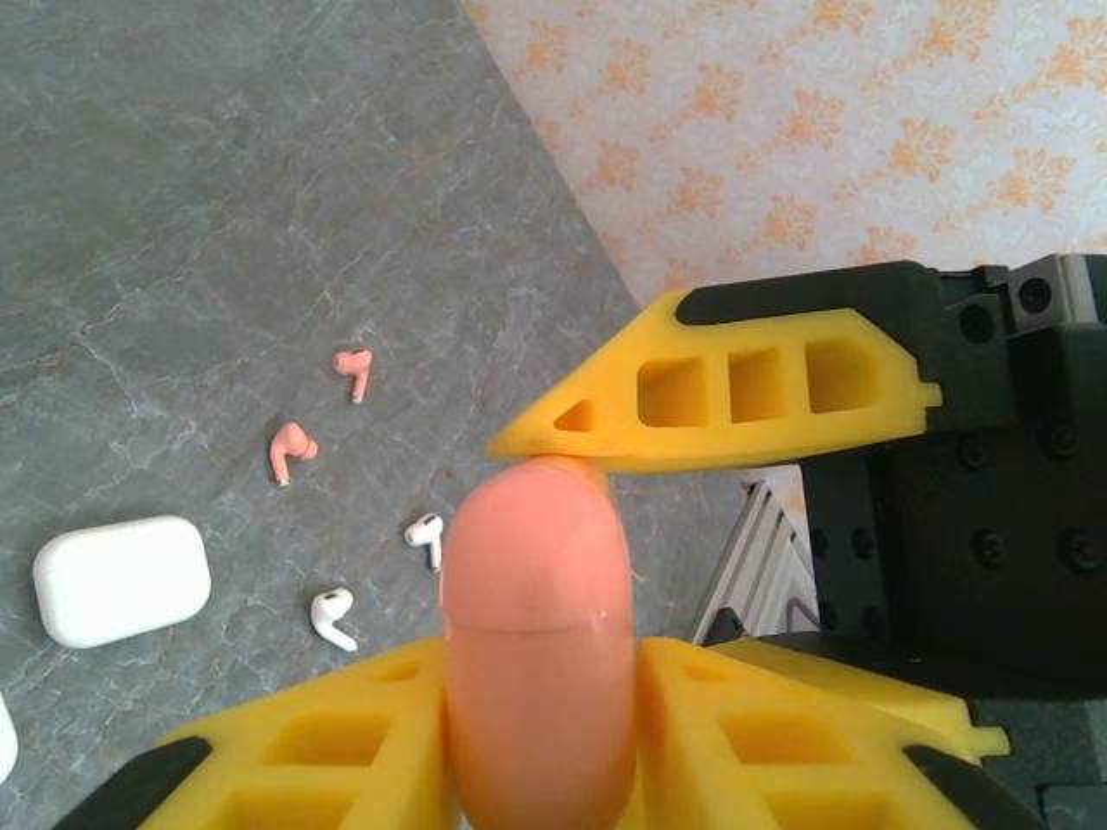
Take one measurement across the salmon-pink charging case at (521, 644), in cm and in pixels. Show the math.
True size: about 2.1 cm
Opposite edges: (445, 644), (633, 644)
Size in the image = 633 - 445 = 188 px
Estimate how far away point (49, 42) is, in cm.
33.9
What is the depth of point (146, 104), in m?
0.36
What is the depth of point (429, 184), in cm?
52.5
